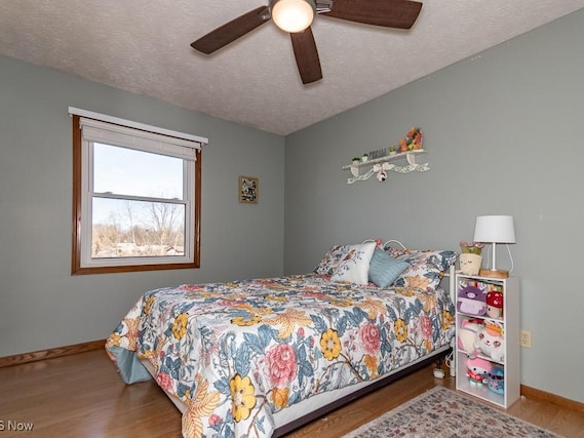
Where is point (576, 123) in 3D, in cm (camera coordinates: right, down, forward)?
(185, -62, 204)

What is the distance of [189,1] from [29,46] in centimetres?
157

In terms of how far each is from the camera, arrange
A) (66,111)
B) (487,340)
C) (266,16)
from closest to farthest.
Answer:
(266,16) < (487,340) < (66,111)

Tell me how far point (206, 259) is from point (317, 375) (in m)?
2.60

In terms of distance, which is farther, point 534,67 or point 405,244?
point 405,244

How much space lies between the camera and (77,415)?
2012 millimetres

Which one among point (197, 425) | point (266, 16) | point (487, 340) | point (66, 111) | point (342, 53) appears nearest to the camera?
point (197, 425)

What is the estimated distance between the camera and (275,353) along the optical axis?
1.51 metres

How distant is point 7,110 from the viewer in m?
2.88

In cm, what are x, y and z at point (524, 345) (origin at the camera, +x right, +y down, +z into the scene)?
(164, 89, 222)

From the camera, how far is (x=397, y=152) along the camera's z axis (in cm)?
309

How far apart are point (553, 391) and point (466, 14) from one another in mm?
2564

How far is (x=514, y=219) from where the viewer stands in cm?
230

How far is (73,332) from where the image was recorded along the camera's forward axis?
10.3 ft

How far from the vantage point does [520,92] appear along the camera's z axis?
2313 millimetres

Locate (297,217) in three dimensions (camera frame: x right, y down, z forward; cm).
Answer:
(8, -1, 445)

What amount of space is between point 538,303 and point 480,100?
1.59 m

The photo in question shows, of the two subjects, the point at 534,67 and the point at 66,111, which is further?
the point at 66,111

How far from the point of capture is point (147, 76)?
3075mm

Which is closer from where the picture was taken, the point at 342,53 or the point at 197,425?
the point at 197,425

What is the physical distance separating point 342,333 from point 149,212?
8.90 ft

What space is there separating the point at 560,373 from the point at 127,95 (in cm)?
435

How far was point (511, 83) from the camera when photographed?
2361mm
